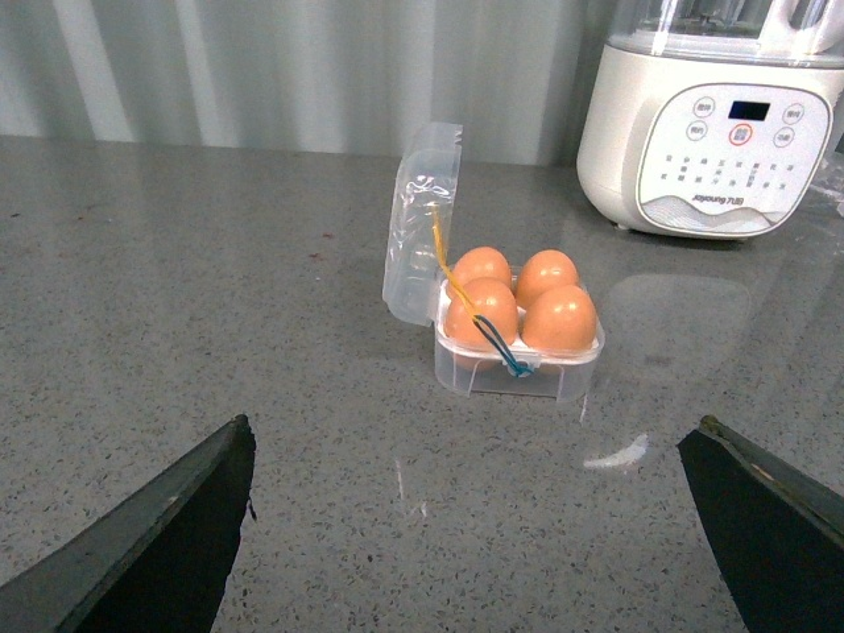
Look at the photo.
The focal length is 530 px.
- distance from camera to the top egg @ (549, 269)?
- Roughly 33.4 cm
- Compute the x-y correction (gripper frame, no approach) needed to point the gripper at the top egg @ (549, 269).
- Right: 7.3 cm, down: 6.7 cm
